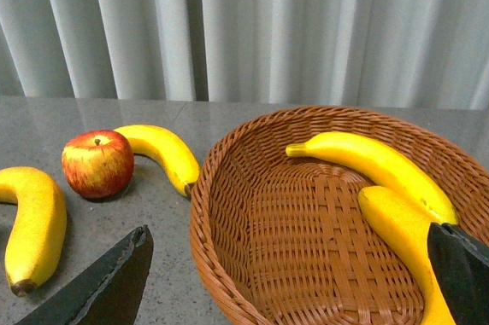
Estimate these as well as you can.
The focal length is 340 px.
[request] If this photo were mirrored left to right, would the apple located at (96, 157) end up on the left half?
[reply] No
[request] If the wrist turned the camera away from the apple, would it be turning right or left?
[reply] Right
